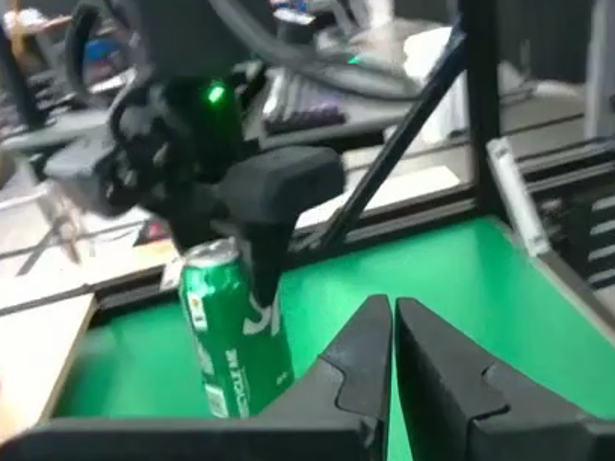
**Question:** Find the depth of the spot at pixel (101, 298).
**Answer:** 0.658 meters

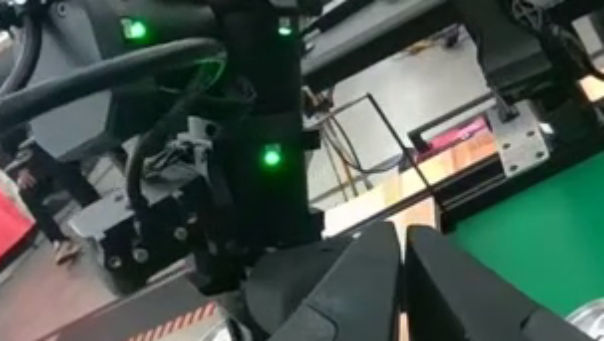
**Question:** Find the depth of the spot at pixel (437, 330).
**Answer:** 0.081 meters

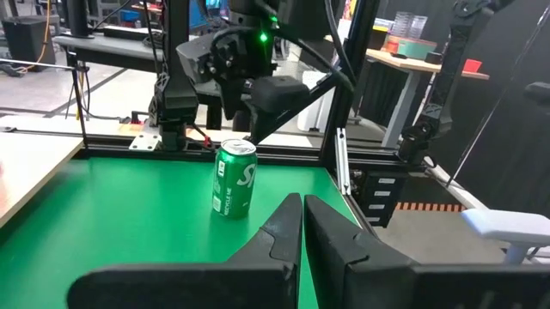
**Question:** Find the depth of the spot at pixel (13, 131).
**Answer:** 0.581 meters

